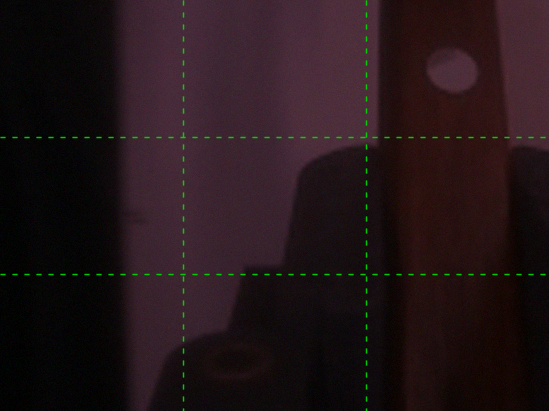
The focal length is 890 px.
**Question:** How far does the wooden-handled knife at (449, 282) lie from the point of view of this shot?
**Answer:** 85 millimeters

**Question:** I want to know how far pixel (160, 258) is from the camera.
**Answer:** 165 millimeters

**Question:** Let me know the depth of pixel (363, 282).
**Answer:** 77 millimeters

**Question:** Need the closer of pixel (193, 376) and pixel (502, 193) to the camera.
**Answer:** pixel (193, 376)

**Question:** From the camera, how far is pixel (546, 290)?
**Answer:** 79 millimeters

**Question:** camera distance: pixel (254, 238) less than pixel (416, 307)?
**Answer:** no

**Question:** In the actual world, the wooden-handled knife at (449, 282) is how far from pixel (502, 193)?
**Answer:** 12 millimeters

